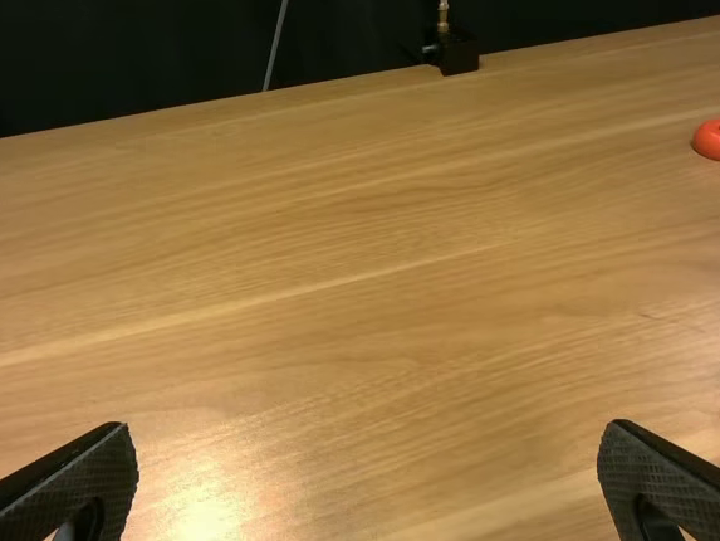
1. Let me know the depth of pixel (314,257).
around 13.4 inches
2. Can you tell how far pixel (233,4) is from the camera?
around 23.4 inches
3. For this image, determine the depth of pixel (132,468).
around 3.2 inches
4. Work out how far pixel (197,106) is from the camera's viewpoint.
around 22.0 inches
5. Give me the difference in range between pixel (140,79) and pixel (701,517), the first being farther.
around 22.0 inches
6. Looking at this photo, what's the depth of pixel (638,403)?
around 9.3 inches
